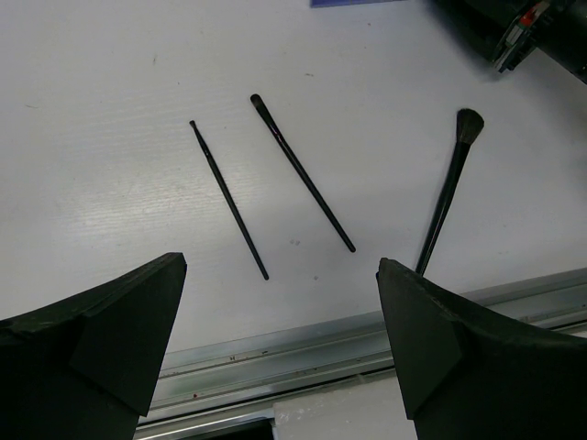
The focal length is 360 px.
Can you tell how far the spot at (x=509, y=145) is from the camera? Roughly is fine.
Close to 0.37 m.
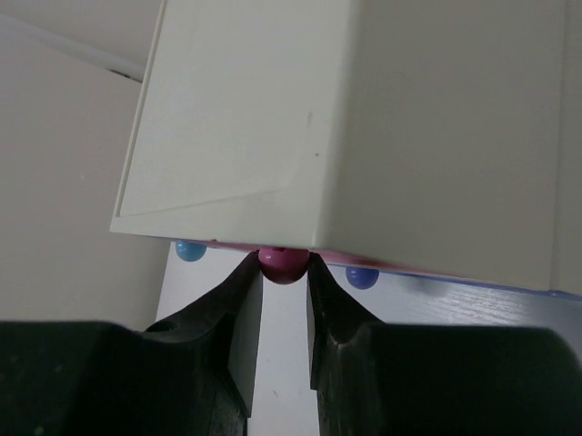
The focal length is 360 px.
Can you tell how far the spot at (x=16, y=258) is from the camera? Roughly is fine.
Close to 0.61 m.
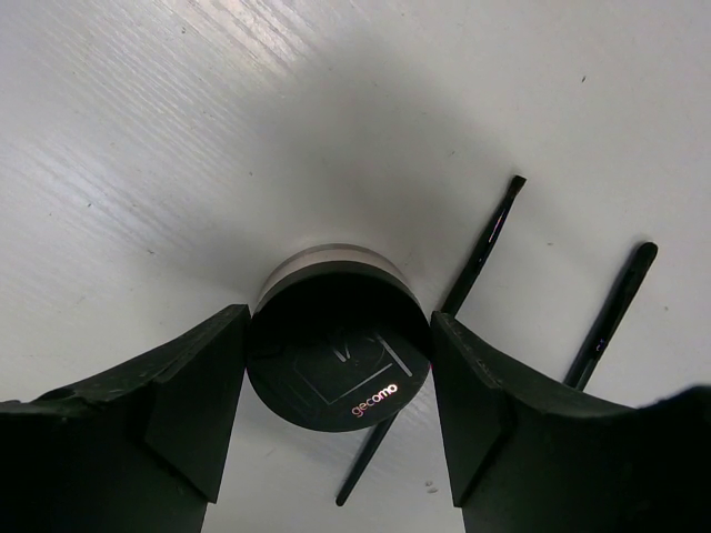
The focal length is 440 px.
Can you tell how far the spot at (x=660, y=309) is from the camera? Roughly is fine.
Close to 0.18 m.
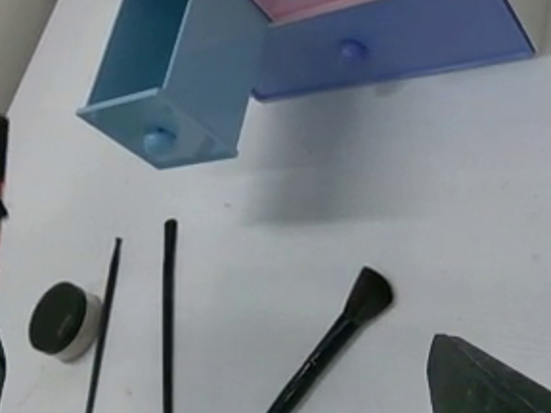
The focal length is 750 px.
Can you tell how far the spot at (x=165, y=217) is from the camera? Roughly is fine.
Close to 0.62 m.
